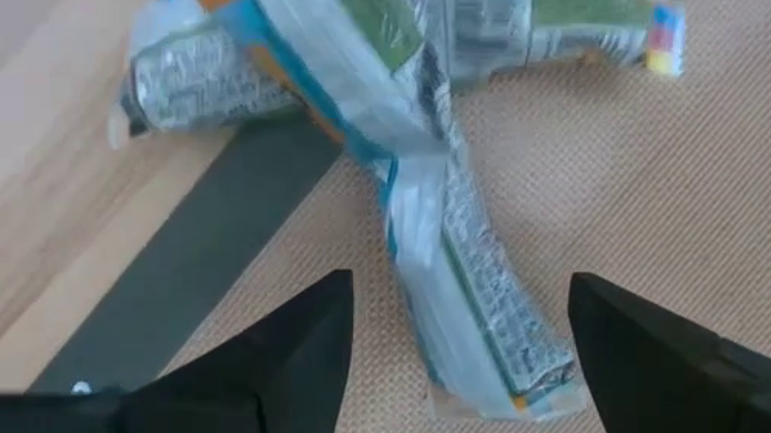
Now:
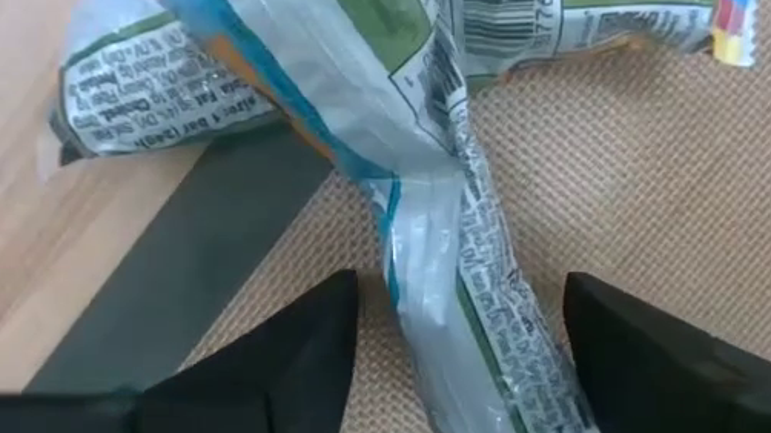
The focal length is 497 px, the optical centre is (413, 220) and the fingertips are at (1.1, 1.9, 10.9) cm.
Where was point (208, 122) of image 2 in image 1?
[248, 107]
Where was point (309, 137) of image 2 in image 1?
[324, 123]
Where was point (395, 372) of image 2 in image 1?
[390, 320]
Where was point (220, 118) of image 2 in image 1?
[257, 105]
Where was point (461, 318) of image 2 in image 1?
[446, 262]
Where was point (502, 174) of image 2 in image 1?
[482, 164]
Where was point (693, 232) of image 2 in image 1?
[640, 210]
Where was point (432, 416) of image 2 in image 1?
[422, 346]
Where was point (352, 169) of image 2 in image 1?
[359, 150]
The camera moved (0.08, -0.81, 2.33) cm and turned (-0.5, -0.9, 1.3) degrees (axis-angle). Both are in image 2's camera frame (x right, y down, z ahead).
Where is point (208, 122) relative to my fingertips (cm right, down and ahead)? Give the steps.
Match in image 1: (248, 107)
Lens distortion: small
With the camera's turn undone = (248, 107) rotated by (0.5, 0.9, -1.3) degrees = (254, 107)
Parallax in x = 254 - 208 = 46 px
Pixels from centre = 254 - 413 = -159 px
Depth = (focal length * move right - pixels from centre * move ahead) / parallax = (497 * 0.08 - (-159) * 2.33) / 46 = (39.76 - (-370.47)) / 46 = 410.23 / 46 = 8.9 cm
Right of the camera = (x - centre x) * depth / focal length = (208 - 413) * 8.9 / 497 = -3.7 cm
Down from the camera = (y - centre y) * depth / focal length = (122 - 220) * 8.9 / 497 = -1.8 cm
From the fingertips = (right, down, depth) - fingertips = (-3.7, -1.8, 8.9) - (1.1, 1.9, 10.9) = (-4.8, -3.7, -2.0) cm
Would the fingertips close on that exact spot? no
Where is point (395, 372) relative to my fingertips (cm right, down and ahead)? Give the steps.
Match in image 1: (390, 320)
Lens distortion: small
With the camera's turn undone = (390, 320) rotated by (0.5, 0.9, -1.3) degrees = (400, 316)
Parallax in y = 316 - 372 = -56 px
Pixels from centre = 316 - 220 = 96 px
Depth = (focal length * move down - pixels from centre * move ahead) / parallax = (497 * (-0.81) - 96 * 2.33) / (-56) = (-402.57 - 223.68) / (-56) = -626.25 / (-56) = 11.2 cm
Right of the camera = (x - centre x) * depth / focal length = (395 - 413) * 11.2 / 497 = -0.4 cm
Down from the camera = (y - centre y) * depth / focal length = (372 - 220) * 11.2 / 497 = 3.4 cm
From the fingertips = (right, down, depth) - fingertips = (-0.4, 3.4, 11.2) - (1.1, 1.9, 10.9) = (-1.5, 1.5, 0.3) cm
Would the fingertips close on that exact spot? maybe
